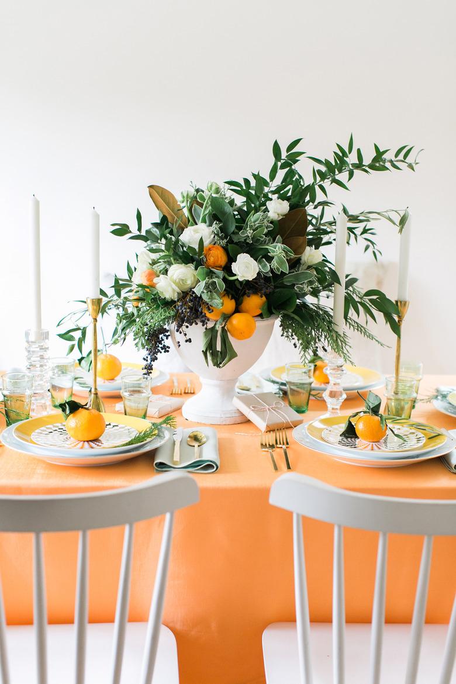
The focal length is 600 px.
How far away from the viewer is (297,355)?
3000 millimetres

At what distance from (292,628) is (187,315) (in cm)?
67

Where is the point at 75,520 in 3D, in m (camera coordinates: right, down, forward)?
(-0.18, 0.21, 0.70)

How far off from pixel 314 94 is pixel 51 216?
1519 millimetres

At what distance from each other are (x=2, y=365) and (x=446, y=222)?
2.51m

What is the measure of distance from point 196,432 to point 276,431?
21 centimetres

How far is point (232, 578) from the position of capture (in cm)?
107

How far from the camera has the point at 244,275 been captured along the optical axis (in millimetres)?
1298

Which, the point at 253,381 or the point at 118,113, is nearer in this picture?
the point at 253,381

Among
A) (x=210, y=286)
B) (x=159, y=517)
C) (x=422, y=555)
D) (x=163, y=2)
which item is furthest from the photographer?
(x=163, y=2)

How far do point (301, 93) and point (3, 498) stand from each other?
2.87m

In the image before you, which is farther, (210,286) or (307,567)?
(210,286)

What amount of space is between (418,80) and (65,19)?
183 cm

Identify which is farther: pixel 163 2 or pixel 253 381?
pixel 163 2

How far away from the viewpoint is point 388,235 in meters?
3.13

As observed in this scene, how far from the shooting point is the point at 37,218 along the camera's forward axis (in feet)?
4.81

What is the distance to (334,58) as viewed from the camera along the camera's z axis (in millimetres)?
3039

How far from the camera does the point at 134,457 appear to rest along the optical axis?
3.97 feet

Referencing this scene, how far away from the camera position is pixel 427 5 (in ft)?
9.81

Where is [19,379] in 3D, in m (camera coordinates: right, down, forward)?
(-0.47, 0.09, 1.35)

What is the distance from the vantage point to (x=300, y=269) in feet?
4.75

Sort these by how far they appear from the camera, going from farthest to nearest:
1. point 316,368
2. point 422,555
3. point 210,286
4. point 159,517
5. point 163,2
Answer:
point 163,2, point 316,368, point 210,286, point 159,517, point 422,555

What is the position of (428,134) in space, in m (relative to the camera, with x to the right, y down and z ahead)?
(1.03, -1.07, 3.07)
